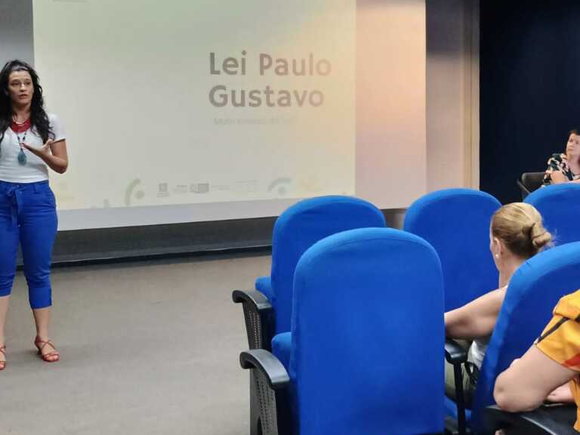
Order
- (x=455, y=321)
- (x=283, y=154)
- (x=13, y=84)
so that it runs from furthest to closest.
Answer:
(x=283, y=154), (x=13, y=84), (x=455, y=321)

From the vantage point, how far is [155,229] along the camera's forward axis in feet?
25.2

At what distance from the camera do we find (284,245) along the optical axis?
304 centimetres

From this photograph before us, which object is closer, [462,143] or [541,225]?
[541,225]

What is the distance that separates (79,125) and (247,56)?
155 centimetres

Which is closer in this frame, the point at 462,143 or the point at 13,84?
the point at 13,84

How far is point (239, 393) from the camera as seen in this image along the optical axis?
4026mm

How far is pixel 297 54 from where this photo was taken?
24.2 feet

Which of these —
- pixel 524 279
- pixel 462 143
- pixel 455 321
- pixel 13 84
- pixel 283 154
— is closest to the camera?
pixel 524 279

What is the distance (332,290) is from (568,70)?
6.38 meters

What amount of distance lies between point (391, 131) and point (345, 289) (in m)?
6.09

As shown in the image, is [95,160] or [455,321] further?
[95,160]

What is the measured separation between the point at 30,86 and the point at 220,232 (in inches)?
149

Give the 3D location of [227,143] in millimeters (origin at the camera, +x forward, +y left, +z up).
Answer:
(7294, 542, 650)

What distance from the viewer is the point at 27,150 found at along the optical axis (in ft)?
14.5

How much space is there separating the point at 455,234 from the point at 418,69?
4.90m

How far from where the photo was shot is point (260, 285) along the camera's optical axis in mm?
3459

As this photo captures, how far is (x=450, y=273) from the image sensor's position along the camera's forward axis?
3.43 meters

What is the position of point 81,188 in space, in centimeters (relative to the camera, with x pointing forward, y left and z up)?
(688, 169, 24)

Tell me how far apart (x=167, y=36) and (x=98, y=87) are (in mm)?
711

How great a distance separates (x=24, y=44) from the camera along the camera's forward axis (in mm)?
6877

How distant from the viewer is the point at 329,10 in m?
7.40

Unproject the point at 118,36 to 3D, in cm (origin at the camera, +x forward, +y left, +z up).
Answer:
(686, 140, 149)
